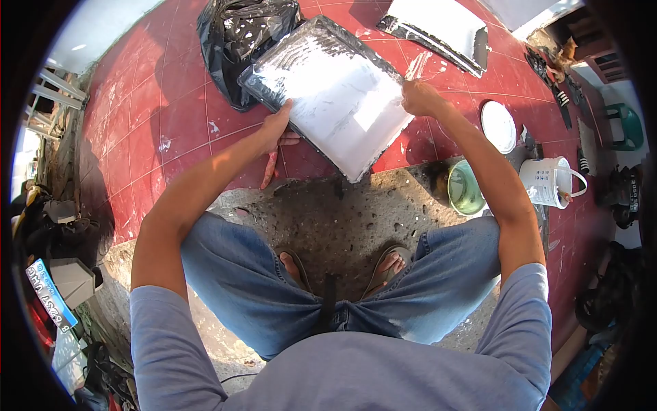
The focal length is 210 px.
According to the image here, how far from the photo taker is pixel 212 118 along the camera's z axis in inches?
19.04

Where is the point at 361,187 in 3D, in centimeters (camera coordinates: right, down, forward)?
(7.2, -5.2, 55.8)

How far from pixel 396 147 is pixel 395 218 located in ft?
0.638

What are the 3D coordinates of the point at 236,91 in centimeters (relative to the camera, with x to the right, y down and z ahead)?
(-23.4, -27.6, 41.0)

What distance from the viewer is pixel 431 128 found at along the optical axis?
506 millimetres

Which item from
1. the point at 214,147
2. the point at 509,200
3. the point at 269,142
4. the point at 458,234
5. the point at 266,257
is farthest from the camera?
the point at 214,147

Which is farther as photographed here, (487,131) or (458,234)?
(487,131)

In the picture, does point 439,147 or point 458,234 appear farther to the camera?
point 439,147

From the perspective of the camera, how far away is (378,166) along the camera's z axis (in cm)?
51.5

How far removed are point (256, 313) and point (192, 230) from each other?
155 mm

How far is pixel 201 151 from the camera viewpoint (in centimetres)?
49.2

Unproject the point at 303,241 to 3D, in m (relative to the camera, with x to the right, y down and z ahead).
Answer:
(-0.086, 0.095, 0.569)

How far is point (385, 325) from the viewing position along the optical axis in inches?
11.88

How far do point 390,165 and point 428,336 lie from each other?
401 mm

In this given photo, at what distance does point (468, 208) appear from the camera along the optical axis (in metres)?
0.488

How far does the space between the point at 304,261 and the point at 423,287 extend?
0.371 m

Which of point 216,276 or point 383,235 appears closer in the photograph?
point 216,276

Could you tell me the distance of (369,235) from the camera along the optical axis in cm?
57.4

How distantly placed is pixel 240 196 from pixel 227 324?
0.341 meters

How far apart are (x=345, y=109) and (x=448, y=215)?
42.7cm

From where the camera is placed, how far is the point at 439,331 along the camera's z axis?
26.5 centimetres

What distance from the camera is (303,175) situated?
0.514m

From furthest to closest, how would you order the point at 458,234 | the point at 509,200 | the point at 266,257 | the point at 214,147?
the point at 214,147, the point at 266,257, the point at 458,234, the point at 509,200
